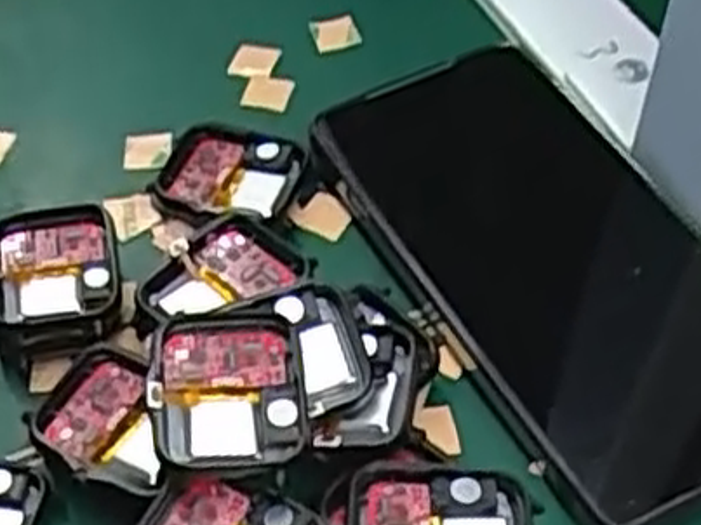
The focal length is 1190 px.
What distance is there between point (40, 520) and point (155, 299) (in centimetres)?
6.8

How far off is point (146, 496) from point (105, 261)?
0.261ft

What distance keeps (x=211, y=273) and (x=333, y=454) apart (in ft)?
0.230

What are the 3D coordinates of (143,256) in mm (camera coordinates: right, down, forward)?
(-64, -2, 365)

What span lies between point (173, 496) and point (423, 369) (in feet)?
0.245

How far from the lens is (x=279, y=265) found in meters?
0.335

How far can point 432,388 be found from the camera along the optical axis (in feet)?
1.063

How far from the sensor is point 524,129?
1.298 feet

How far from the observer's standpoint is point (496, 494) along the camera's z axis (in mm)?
288

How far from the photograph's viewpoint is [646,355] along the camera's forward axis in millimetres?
415

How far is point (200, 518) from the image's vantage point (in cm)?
28.0

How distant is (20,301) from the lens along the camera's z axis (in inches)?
12.72

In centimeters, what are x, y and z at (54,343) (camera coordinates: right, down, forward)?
(-8.2, 2.3, 32.4)

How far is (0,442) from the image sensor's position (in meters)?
0.310

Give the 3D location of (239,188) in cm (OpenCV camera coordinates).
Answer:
(-3.4, -2.2, 36.3)

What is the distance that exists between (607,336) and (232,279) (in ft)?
0.509

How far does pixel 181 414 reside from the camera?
0.929ft
